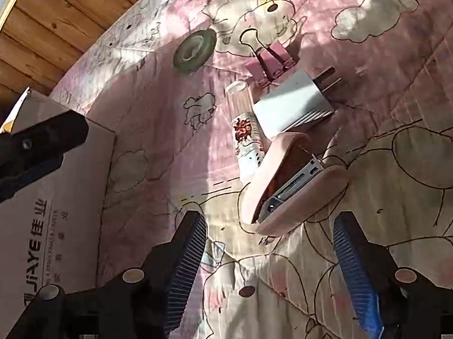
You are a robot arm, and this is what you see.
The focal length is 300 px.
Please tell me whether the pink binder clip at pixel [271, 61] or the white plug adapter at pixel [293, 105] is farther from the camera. the pink binder clip
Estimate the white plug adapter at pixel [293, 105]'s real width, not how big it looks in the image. 4.4 centimeters
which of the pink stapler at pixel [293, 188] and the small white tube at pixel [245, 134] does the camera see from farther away the small white tube
